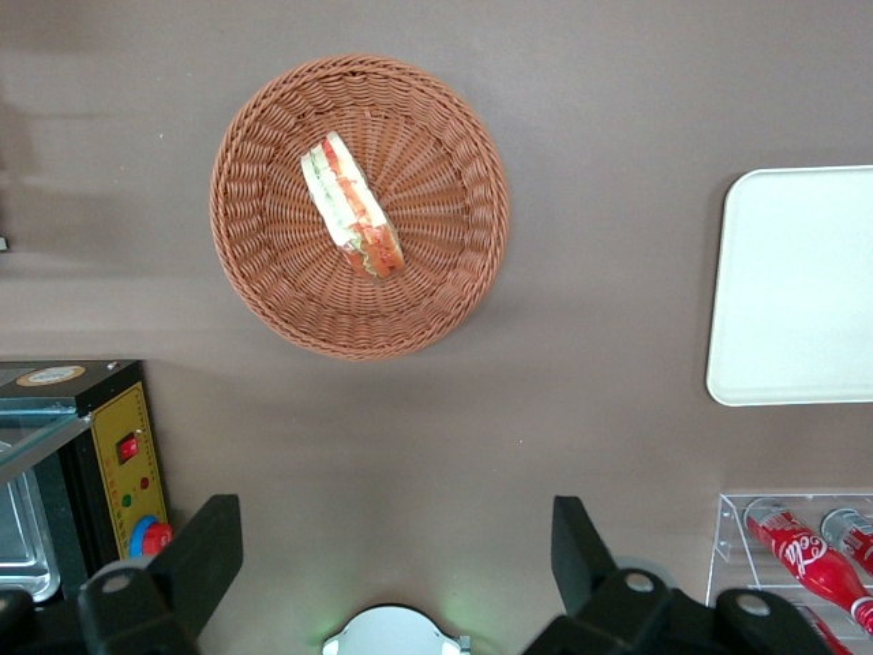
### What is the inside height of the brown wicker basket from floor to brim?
about 1.9 inches

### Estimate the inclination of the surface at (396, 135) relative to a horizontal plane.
about 2°

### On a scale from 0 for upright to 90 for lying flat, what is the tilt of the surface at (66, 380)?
about 0°

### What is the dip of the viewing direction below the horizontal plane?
about 75°

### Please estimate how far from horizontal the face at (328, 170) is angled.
about 50°

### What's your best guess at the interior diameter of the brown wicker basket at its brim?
about 10.8 inches

